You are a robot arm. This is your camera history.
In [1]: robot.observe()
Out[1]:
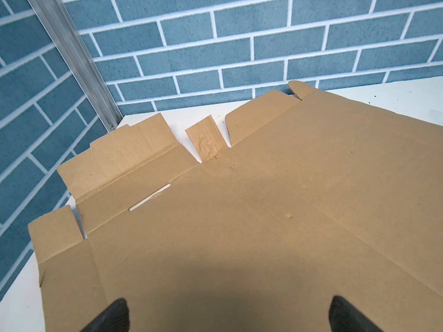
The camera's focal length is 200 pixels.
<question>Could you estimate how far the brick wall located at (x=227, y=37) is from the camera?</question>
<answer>38.0 centimetres</answer>
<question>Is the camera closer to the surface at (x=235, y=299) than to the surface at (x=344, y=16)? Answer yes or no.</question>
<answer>Yes</answer>
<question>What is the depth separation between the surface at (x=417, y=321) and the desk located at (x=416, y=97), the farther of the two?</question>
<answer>19.5 centimetres</answer>
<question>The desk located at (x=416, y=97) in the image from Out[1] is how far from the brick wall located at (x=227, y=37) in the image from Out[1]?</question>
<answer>31.9 centimetres</answer>
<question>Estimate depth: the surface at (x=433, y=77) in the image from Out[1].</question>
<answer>35.7 centimetres</answer>
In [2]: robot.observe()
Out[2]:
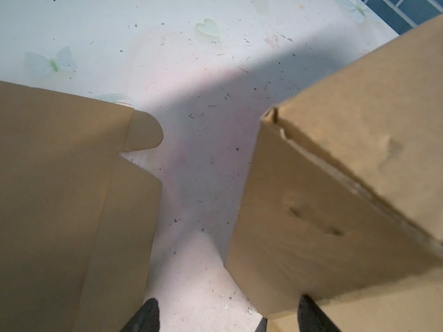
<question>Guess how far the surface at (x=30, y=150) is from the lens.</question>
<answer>18.4 centimetres</answer>
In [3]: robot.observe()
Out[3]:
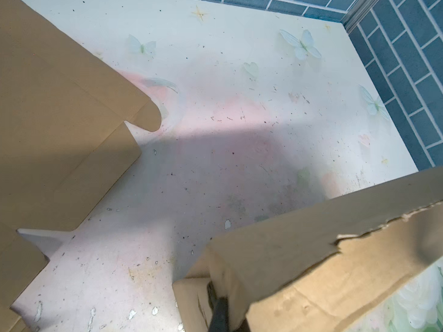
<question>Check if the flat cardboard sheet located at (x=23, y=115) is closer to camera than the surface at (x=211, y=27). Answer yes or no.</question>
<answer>Yes</answer>
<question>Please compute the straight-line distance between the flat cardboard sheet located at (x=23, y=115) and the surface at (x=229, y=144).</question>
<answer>25.4 centimetres</answer>
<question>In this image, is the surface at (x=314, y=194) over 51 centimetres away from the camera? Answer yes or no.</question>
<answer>No</answer>
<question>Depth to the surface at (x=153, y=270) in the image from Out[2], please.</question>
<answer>16.6 centimetres</answer>
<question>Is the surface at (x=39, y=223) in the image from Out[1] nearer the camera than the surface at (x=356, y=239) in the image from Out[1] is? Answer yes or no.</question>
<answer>No</answer>
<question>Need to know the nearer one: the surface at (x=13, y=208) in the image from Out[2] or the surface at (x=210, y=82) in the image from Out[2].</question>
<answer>The surface at (x=13, y=208) in the image from Out[2]</answer>
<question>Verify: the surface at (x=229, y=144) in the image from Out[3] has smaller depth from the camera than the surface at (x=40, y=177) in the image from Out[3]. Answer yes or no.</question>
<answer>No</answer>
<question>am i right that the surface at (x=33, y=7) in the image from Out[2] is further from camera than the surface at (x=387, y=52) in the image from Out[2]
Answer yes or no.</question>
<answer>Yes</answer>
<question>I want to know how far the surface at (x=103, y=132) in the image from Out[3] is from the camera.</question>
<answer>26.8 centimetres</answer>
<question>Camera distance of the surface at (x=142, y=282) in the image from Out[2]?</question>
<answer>16.0 centimetres</answer>
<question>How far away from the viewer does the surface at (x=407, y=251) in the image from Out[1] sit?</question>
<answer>16.4 centimetres</answer>
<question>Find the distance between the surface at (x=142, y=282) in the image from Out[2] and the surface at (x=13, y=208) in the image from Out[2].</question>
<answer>11.6 centimetres</answer>
